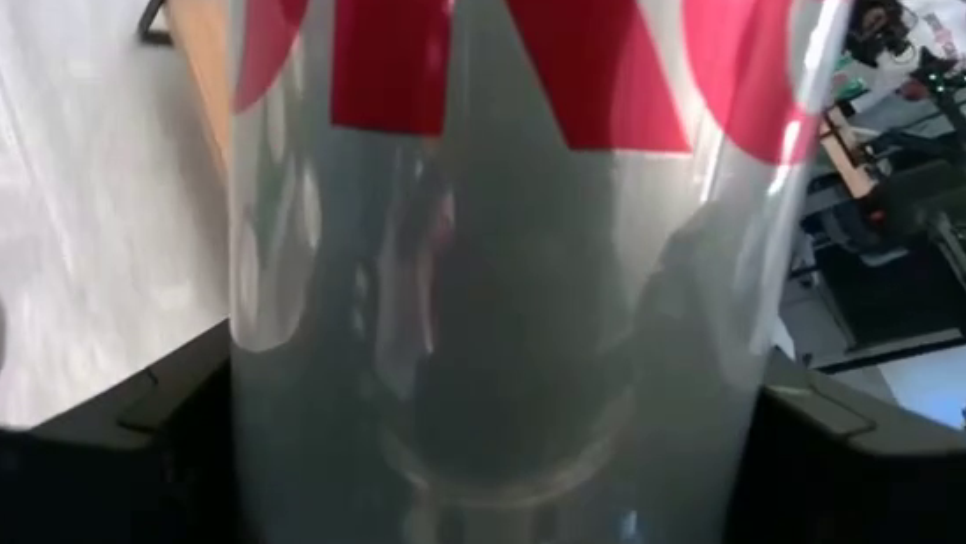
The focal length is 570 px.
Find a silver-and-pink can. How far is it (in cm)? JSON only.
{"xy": [530, 87], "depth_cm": 5.5}
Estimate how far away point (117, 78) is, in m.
0.355
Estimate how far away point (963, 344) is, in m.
2.122
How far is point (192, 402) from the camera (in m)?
0.067
